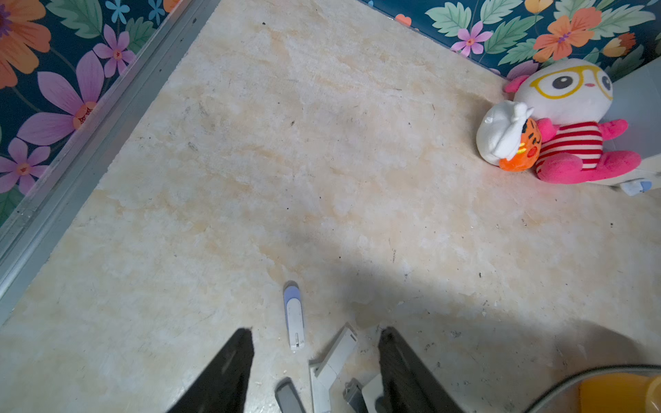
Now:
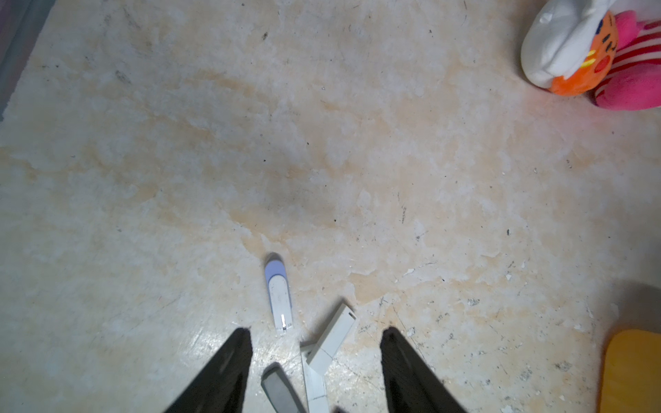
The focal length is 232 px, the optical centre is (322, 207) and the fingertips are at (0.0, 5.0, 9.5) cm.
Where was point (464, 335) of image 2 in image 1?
[450, 365]
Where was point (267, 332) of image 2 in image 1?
[282, 349]
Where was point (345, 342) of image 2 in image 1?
[348, 363]
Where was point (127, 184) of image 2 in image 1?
[186, 220]
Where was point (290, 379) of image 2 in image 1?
[300, 394]
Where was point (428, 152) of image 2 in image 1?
[411, 208]
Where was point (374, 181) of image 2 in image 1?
[370, 228]
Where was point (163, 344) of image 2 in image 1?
[197, 353]
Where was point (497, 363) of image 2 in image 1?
[481, 394]
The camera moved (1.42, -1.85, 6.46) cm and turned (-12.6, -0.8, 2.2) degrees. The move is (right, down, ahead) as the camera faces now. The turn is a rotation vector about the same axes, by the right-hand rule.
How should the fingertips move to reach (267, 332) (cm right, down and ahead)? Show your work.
In image 1: (282, 349)
Lens distortion: small
Without the rotation = (282, 349) rotated by (12.6, 0.8, -2.2) degrees = (293, 287)
Shift in y = 287 − 332 = -45 px
Pixels from centre = 287 − 207 = 80 px
Depth = (focal length × move down − pixels from centre × move ahead) ÷ shift = (232 × (-1.85) − 80 × 6.46) ÷ (-45) = (-429.2 − 516.8) ÷ (-45) = -946 ÷ (-45) = 21.0 cm
Right of the camera ≈ -4.9 cm
Down from the camera ≈ 10.7 cm
Offset = (right, down, depth) − fingertips = (-4.9, 10.7, 21.0) − (0.0, 5.0, 9.5) = (-4.9, 5.7, 11.5) cm
Would closing now pinch that exact spot? no
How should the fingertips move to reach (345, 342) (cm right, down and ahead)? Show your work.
In image 1: (348, 363)
Lens distortion: small
Without the rotation = (348, 363) rotated by (12.6, 0.8, -2.2) degrees = (353, 297)
Shift in y = 297 − 342 = -45 px
Pixels from centre = 297 − 207 = 90 px
Depth = (focal length × move down − pixels from centre × move ahead) ÷ shift = (232 × (-1.85) − 90 × 6.46) ÷ (-45) = (-429.2 − 581.4) ÷ (-45) = -1010.6 ÷ (-45) = 22.5 cm
Right of the camera ≈ 2.3 cm
Down from the camera ≈ 12.4 cm
Offset = (right, down, depth) − fingertips = (2.3, 12.4, 22.5) − (0.0, 5.0, 9.5) = (2.3, 7.4, 13.0) cm
Would closing now pinch that exact spot? no
